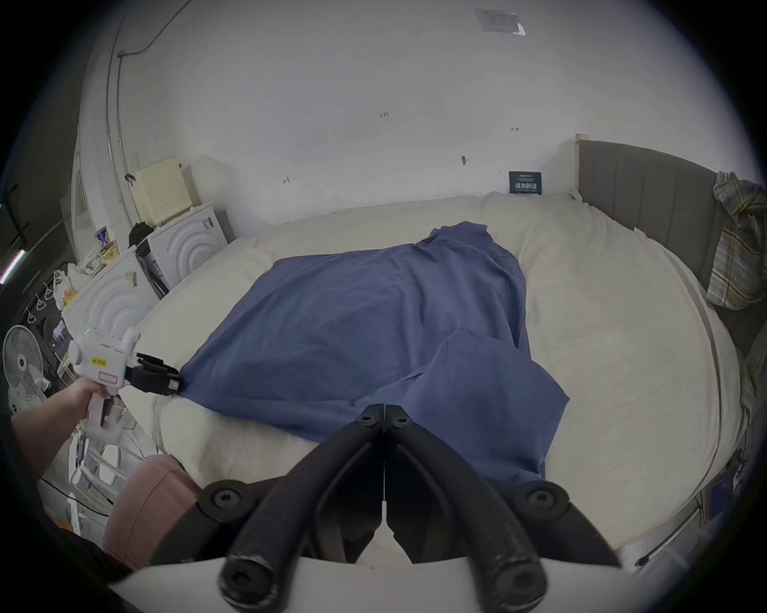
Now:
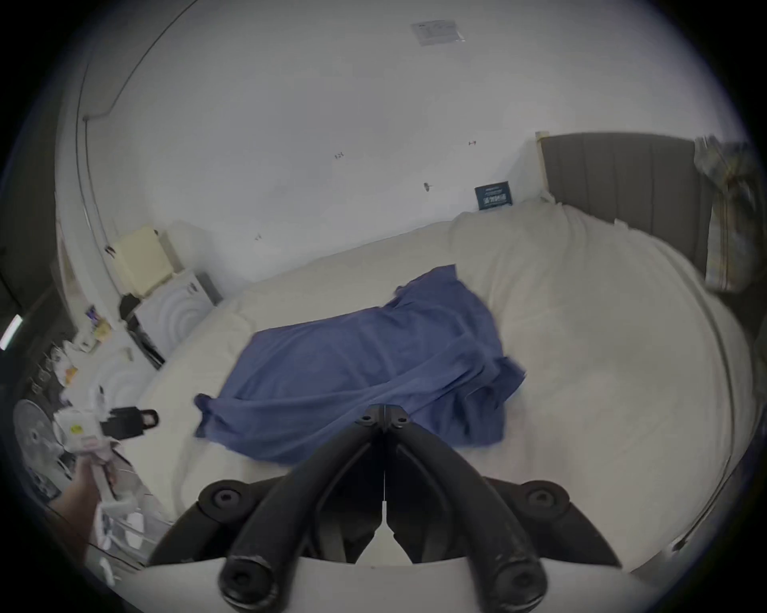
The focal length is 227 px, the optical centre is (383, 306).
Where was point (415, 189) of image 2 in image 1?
[451, 161]
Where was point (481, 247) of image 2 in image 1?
[511, 219]
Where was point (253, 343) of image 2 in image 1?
[274, 268]
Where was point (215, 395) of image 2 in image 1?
[222, 318]
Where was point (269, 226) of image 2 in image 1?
[299, 170]
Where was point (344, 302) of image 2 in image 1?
[374, 242]
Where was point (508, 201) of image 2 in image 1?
[538, 191]
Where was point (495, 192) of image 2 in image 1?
[527, 179]
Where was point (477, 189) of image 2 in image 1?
[511, 173]
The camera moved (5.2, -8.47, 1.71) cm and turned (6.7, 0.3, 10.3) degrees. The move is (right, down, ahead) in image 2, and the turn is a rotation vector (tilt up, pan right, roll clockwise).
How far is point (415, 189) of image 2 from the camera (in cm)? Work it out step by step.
In image 1: (451, 161)
Lens distortion: too large to triangulate
Depth by eye ~ 97.0 cm
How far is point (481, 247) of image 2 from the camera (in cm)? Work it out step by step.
In image 1: (511, 219)
Lens distortion: too large to triangulate
Depth by eye ~ 59.2 cm
